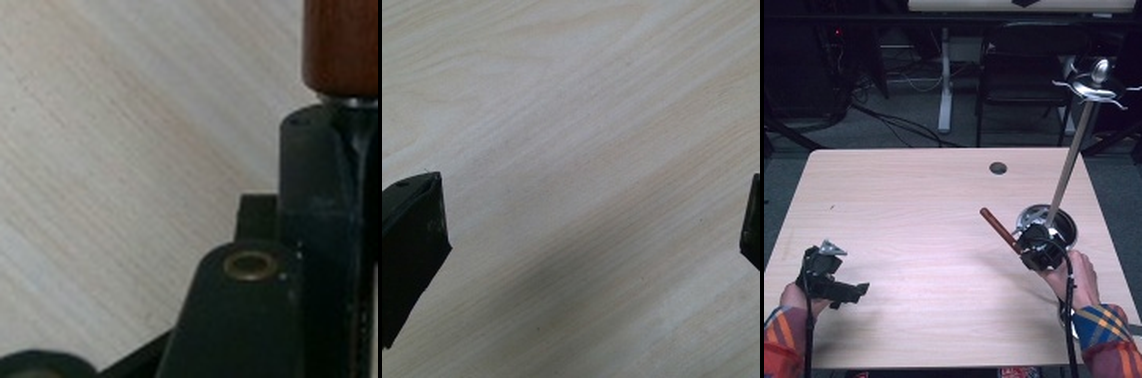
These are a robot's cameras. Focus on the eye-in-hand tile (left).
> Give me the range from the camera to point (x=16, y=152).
16 centimetres
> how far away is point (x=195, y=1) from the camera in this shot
16 centimetres
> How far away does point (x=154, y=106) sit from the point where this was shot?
16 centimetres
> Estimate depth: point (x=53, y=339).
16 centimetres
